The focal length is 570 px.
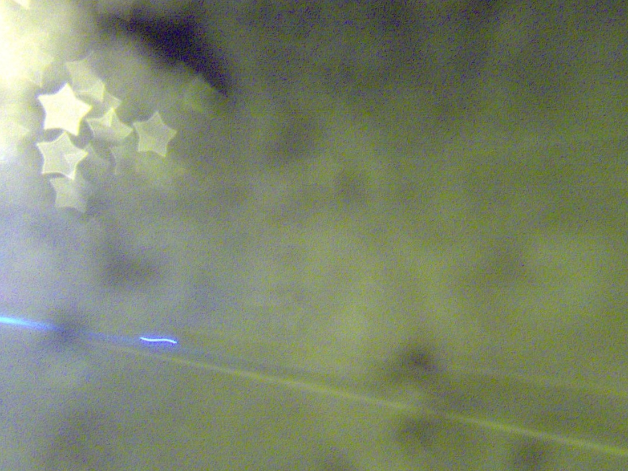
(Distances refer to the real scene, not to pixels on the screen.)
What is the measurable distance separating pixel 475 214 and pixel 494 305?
107 cm

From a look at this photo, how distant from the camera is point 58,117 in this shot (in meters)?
13.1

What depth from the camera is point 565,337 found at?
5.93 metres

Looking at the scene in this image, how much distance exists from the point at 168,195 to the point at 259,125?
2893mm

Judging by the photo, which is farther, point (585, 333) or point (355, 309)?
point (355, 309)

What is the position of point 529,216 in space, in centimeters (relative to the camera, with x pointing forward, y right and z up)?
(646, 245, 21)

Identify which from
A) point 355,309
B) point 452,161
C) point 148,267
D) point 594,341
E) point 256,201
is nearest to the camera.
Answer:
point 594,341

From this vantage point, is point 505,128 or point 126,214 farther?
point 126,214

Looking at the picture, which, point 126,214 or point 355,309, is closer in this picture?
point 355,309

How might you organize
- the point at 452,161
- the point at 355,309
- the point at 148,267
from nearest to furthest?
the point at 452,161, the point at 355,309, the point at 148,267

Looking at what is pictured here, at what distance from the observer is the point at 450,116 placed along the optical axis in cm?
696

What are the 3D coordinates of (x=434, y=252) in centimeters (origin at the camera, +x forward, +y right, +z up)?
(720, 154, -22)

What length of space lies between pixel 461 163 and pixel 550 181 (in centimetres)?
109

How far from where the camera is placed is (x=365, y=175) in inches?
314

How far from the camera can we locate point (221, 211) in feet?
33.0

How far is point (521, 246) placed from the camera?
650 cm

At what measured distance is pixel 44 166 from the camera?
14749mm

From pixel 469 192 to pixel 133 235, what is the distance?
303 inches

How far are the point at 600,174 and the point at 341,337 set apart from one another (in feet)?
12.7

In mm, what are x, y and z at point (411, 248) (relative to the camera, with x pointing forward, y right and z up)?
(7425, 1279, -161)

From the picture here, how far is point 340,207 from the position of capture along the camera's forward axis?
8.26 meters

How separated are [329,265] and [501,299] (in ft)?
8.72

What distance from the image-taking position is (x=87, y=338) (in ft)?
33.1
